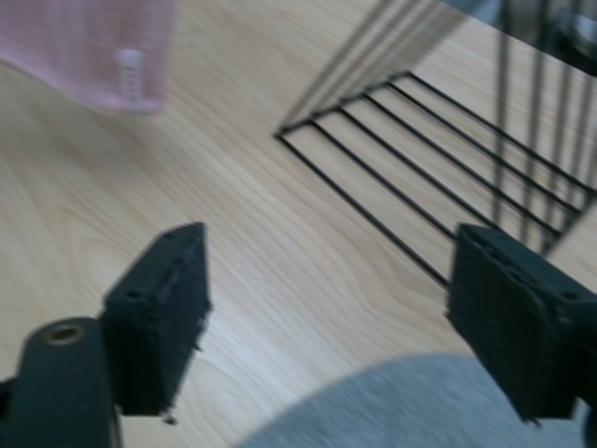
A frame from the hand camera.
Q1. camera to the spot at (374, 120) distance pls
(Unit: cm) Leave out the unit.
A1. 33.1

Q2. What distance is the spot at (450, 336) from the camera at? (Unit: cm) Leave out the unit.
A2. 22.5

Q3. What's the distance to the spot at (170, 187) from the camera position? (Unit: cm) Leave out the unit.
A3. 26.7

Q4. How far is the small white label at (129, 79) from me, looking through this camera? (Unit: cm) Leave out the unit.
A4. 23.0

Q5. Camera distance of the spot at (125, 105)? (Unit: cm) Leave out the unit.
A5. 23.9

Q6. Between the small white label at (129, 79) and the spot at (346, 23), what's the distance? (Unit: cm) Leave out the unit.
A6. 27.5

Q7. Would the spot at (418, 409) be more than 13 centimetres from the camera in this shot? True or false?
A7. True

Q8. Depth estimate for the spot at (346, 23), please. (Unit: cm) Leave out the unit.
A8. 42.5

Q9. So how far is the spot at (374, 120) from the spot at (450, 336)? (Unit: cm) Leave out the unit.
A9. 18.3

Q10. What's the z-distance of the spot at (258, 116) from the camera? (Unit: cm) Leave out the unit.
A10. 32.0

